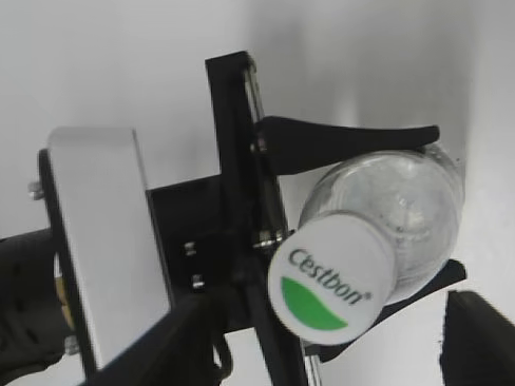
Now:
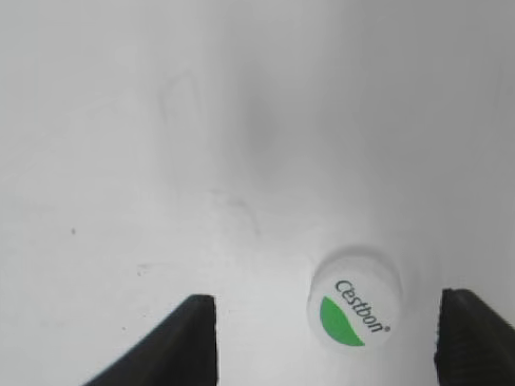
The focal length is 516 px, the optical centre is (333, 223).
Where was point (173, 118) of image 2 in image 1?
out of view
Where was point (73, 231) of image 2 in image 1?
out of view
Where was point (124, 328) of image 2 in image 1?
out of view
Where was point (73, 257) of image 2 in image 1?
out of view
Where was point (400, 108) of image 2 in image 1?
out of view
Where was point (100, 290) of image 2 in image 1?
out of view
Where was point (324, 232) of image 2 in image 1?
out of view
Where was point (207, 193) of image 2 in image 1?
out of view
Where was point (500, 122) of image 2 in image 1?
out of view
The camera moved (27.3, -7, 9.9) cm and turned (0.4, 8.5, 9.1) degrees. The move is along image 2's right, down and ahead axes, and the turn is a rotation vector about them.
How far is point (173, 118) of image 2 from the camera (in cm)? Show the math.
Same point in image 1: out of view, so can't triangulate
Depth by eye ≈ 16.8 cm
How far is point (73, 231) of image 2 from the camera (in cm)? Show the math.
Same point in image 1: out of view, so can't triangulate
Depth by eye ≈ 18.3 cm
